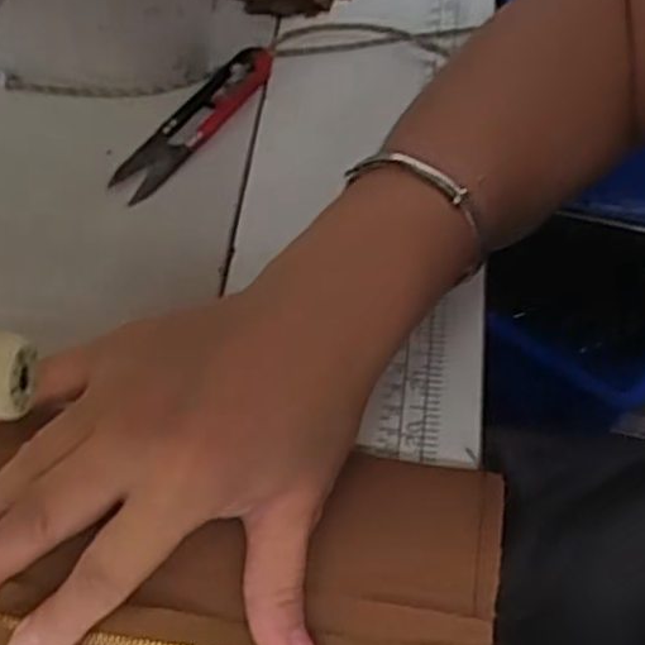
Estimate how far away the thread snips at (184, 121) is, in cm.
40.6
